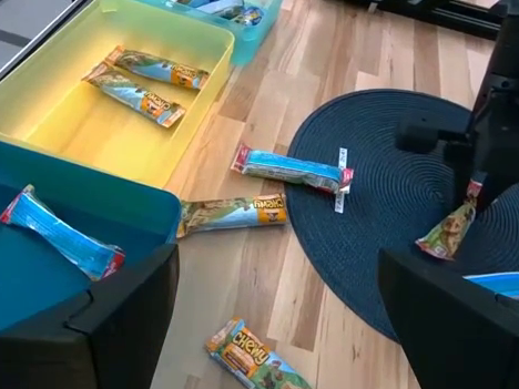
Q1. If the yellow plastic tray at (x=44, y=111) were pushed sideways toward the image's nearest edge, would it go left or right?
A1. Left

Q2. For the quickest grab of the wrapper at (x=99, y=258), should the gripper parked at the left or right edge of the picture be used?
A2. Left

